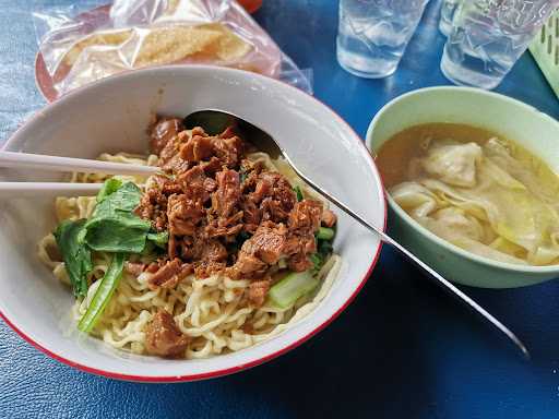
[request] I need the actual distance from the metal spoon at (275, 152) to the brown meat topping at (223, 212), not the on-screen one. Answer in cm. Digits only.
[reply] 6.1
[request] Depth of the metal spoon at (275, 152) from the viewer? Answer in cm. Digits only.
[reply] 35.5
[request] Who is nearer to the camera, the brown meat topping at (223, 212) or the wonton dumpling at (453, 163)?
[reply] brown meat topping
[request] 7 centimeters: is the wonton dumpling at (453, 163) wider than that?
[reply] no
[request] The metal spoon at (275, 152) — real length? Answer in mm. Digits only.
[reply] 199
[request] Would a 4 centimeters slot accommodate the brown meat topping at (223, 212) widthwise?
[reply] no
